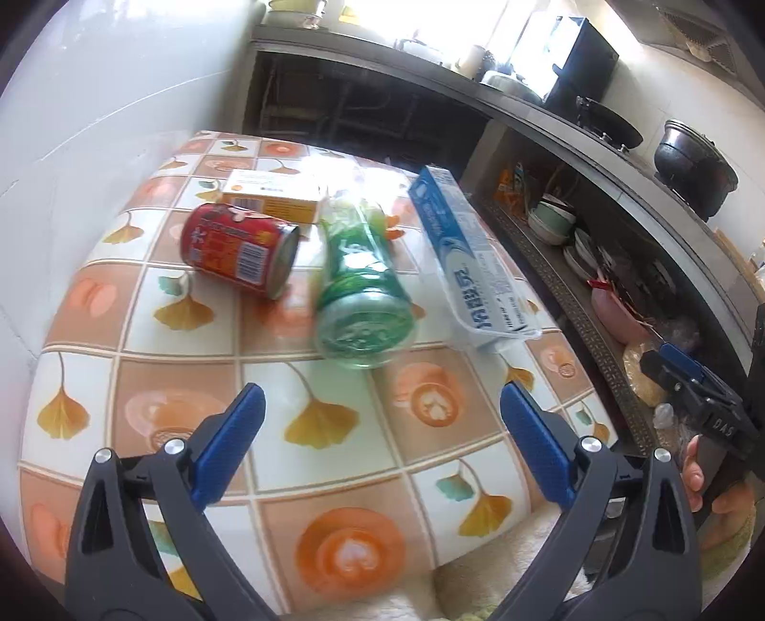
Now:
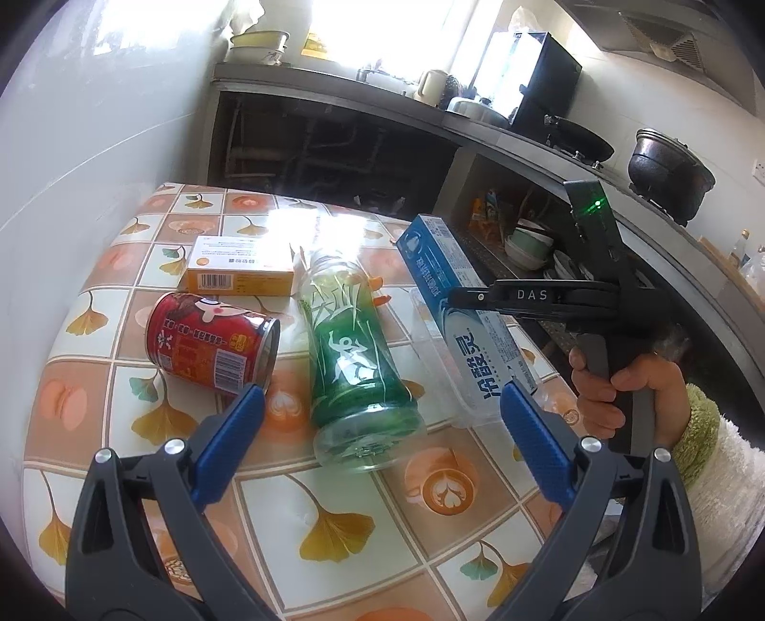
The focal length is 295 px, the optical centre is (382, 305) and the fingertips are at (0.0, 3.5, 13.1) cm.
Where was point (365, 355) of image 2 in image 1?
[370, 254]
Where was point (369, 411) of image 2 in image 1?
[365, 292]
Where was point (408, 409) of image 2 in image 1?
[400, 301]
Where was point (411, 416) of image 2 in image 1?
[403, 307]
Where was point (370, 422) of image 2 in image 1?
[365, 301]
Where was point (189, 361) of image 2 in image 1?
[216, 253]
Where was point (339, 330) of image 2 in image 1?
[351, 239]
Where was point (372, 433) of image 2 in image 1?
[367, 319]
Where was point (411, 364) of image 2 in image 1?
[416, 290]
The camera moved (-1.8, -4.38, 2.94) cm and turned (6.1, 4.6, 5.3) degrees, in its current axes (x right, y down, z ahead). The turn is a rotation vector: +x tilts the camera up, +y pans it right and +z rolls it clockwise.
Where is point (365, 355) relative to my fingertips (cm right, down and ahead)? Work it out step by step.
Same point in image 1: (370, 254)
Lens distortion: small
With the camera's turn undone = (370, 254) rotated by (-6.1, -4.6, -5.3) degrees = (343, 288)
Parallax in y = 288 - 355 = -67 px
Pixels from centre = 288 - 305 = -17 px
Depth = (focal length * move down - pixels from centre * move ahead) / parallax = (295 * (-4.38) - (-17) * 2.94) / (-67) = (-1292.1 - (-49.98)) / (-67) = -1242.12 / (-67) = 18.5 cm
Right of the camera = (x - centre x) * depth / focal length = (365 - 382) * 18.5 / 295 = -1.1 cm
Down from the camera = (y - centre y) * depth / focal length = (355 - 305) * 18.5 / 295 = 3.1 cm
Offset = (right, down, depth) - fingertips = (-1.1, 3.1, 18.5) - (0.0, 3.5, 13.1) = (-1.1, -0.4, 5.4) cm
Between the fingers? no
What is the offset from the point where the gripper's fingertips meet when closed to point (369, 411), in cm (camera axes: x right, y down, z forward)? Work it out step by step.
Same point in image 1: (365, 292)
Lens distortion: small
With the camera's turn undone = (365, 292) rotated by (-6.1, -4.6, -5.3) degrees = (341, 326)
Parallax in y = 326 - 411 = -85 px
Pixels from centre = 326 - 305 = 21 px
Depth = (focal length * move down - pixels from centre * move ahead) / parallax = (295 * (-4.38) - 21 * 2.94) / (-85) = (-1292.1 - 61.74) / (-85) = -1353.84 / (-85) = 15.9 cm
Right of the camera: about -0.7 cm
Down from the camera: about 6.0 cm
Offset = (right, down, depth) - fingertips = (-0.7, 6.0, 15.9) - (0.0, 3.5, 13.1) = (-0.7, 2.5, 2.8) cm
Between the fingers? no
